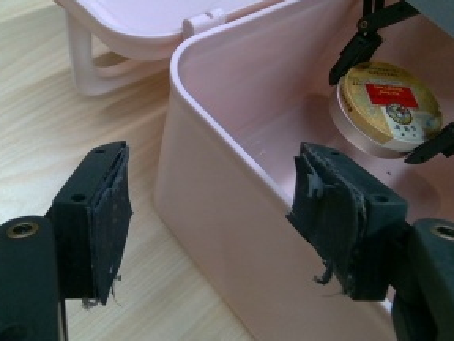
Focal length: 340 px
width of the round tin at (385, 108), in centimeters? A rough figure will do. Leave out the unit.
6
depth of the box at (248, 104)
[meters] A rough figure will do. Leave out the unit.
0.25
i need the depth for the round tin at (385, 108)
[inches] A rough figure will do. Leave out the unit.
9
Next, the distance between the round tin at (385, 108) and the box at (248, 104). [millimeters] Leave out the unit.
90
